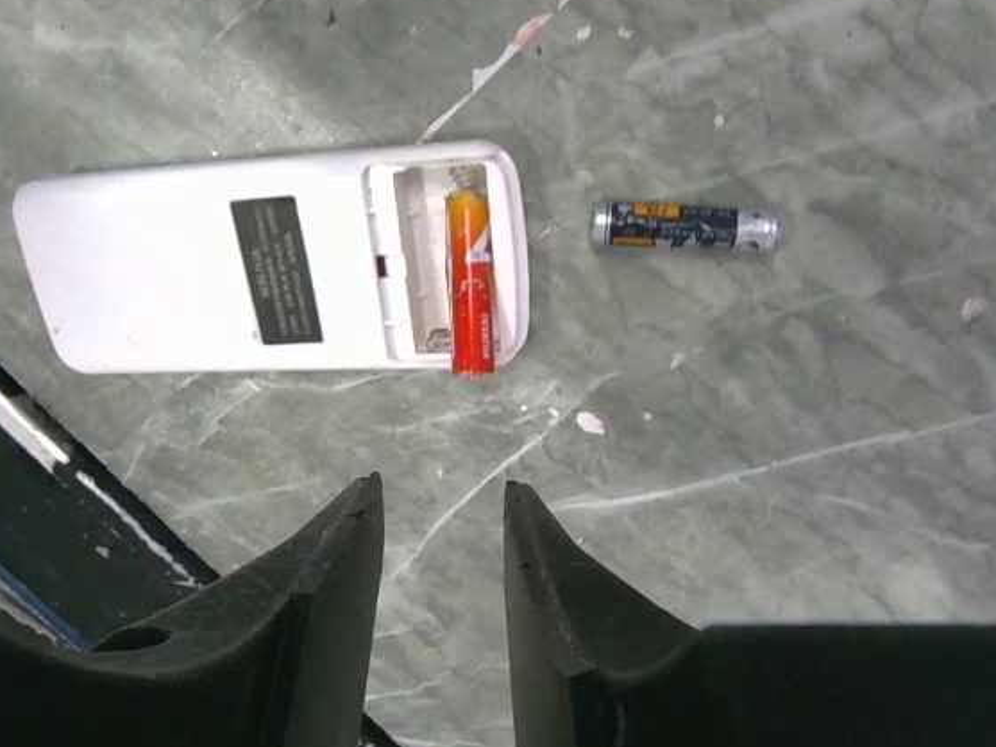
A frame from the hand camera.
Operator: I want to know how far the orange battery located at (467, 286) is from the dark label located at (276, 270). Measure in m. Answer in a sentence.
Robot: A string stretched from the orange battery located at (467, 286) to the dark label located at (276, 270) would measure 0.049 m.
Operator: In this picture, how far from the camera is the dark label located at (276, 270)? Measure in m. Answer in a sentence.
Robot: Along the camera's viewing axis, the dark label located at (276, 270) is 0.191 m out.
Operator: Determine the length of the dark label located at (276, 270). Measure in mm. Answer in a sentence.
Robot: The estimated length of the dark label located at (276, 270) is 36 mm.
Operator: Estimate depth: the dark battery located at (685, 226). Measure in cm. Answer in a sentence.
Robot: The distance between the lens and the dark battery located at (685, 226) is 17.7 cm.
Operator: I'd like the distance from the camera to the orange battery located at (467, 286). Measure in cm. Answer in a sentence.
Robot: The camera sees the orange battery located at (467, 286) at a depth of 18.0 cm.
